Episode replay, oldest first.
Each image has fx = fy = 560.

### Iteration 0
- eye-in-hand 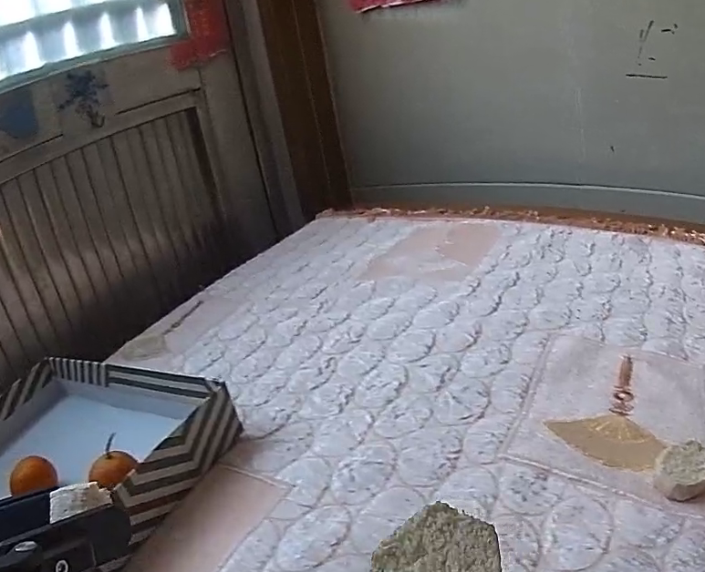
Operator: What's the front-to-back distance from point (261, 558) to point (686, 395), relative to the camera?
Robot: Just about 46 mm.
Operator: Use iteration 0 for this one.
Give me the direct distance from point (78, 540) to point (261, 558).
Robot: They're about 106 mm apart.
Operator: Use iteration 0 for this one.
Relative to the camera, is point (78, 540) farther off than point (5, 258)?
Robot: no

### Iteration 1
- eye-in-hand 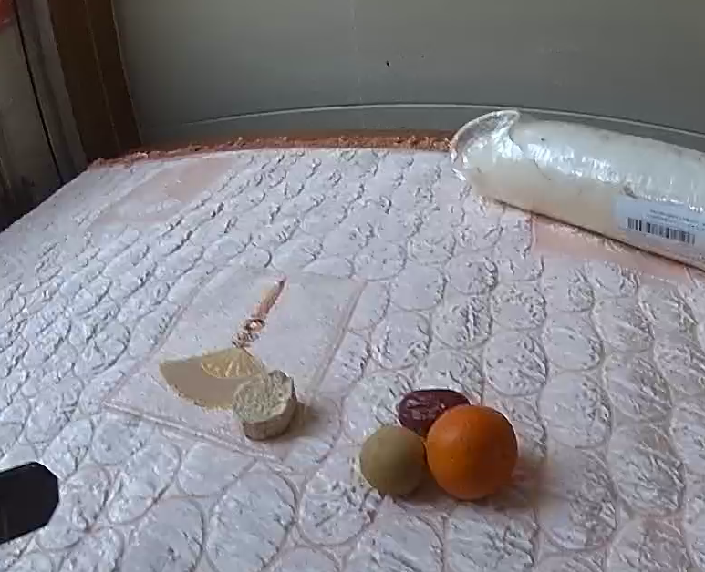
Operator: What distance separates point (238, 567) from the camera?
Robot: Roughly 172 mm.
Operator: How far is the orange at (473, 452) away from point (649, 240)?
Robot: Close to 204 mm.
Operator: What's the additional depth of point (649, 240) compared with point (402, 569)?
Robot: 137 mm.
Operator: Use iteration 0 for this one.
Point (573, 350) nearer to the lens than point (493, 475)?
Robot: no

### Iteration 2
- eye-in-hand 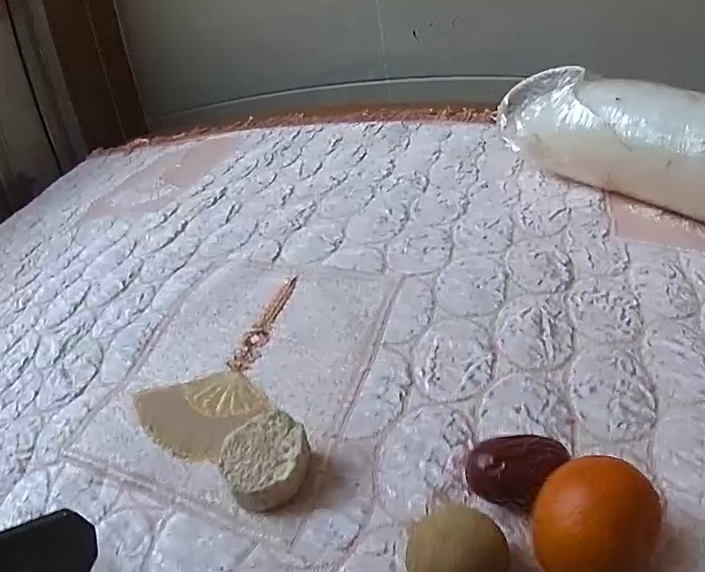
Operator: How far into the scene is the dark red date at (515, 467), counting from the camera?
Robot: The dark red date at (515, 467) sits about 129 mm away.
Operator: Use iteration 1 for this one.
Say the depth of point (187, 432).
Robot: 234 mm from the camera.
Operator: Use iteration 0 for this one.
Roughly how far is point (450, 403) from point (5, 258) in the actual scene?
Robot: 475 mm

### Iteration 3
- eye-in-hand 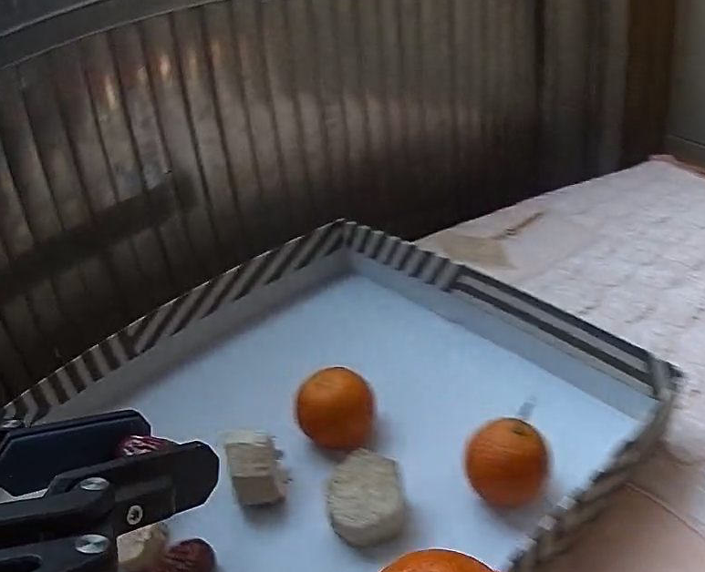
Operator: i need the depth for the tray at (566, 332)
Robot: The tray at (566, 332) sits about 237 mm away.
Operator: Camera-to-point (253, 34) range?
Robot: Depth: 396 mm.
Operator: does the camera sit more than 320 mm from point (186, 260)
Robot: yes
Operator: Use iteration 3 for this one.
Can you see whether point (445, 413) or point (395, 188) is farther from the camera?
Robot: point (395, 188)
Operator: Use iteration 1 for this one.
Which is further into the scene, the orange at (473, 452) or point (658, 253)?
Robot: Point (658, 253) is deeper.
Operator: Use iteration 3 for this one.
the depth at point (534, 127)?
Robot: 619 mm or so.
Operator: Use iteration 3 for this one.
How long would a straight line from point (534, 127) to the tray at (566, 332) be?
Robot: It comes to 450 mm.
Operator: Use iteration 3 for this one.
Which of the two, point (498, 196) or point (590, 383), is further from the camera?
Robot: Farther: point (498, 196)
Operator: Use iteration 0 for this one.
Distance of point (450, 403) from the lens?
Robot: 310 mm.
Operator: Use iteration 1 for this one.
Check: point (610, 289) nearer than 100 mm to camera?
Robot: no
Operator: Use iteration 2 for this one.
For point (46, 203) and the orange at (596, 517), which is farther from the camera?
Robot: It's point (46, 203).
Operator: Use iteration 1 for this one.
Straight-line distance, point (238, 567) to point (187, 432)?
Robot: It's about 77 mm.
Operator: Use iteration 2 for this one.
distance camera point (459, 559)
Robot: I'd estimate 108 mm.
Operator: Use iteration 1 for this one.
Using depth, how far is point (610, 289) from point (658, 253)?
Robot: I'd say 54 mm.
